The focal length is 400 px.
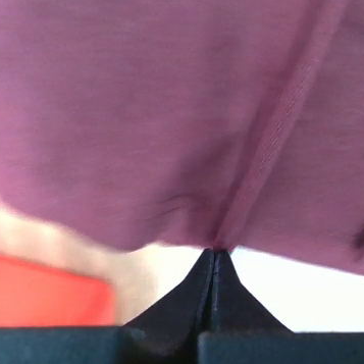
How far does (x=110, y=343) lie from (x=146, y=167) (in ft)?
0.387

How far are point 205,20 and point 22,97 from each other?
70 millimetres

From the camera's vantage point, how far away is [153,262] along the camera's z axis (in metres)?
0.179

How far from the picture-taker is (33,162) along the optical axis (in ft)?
0.523

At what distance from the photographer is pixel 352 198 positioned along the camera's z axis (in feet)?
0.457

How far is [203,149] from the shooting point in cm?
14.4

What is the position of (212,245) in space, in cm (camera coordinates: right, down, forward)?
(1.3, 2.6, 16.2)

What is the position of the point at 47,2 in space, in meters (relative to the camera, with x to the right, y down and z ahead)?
(-0.040, -0.054, 0.129)

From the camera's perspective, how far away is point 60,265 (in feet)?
0.639

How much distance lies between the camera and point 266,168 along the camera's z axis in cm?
14.2

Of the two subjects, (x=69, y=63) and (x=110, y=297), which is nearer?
(x=69, y=63)

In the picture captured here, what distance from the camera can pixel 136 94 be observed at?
5.50 inches

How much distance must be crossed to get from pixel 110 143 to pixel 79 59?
3.0 cm

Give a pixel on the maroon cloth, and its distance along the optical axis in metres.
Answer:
(240, 90), 0.133 metres

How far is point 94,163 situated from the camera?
154 millimetres

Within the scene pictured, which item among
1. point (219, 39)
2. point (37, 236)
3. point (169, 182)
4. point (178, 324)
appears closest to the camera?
point (178, 324)

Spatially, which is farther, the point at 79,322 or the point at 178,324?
the point at 79,322

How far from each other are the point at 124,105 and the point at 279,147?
0.055 m
